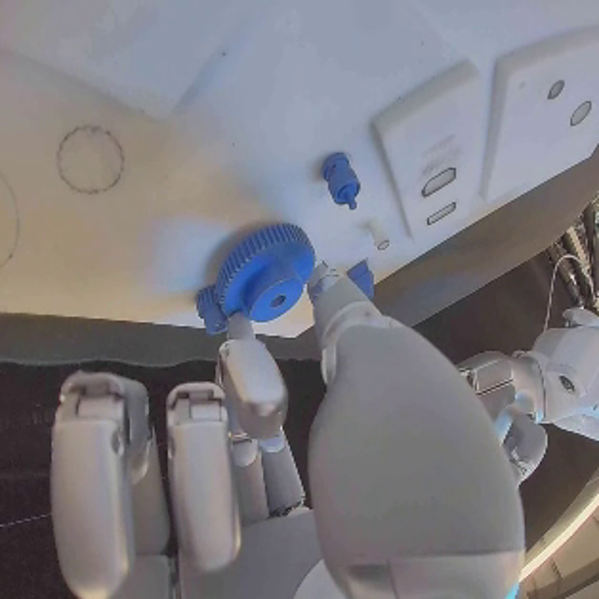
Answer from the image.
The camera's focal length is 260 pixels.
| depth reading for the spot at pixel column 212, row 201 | 109 mm |
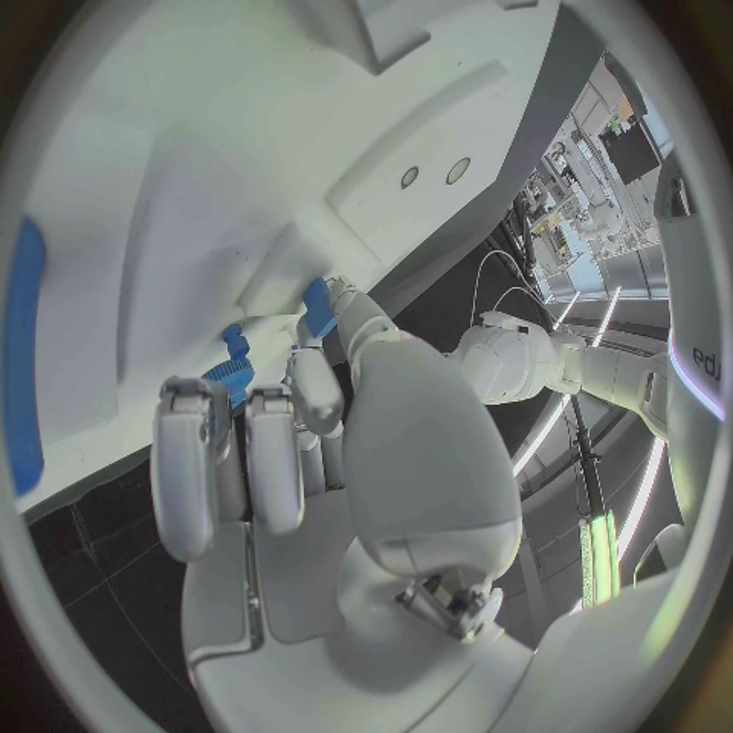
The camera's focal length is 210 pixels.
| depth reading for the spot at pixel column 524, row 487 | 2246 mm |
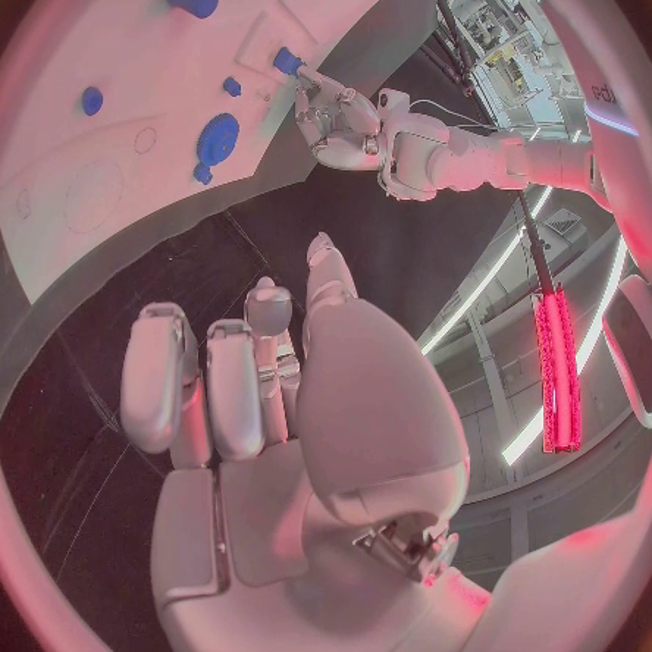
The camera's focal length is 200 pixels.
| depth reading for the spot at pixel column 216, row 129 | 163 mm |
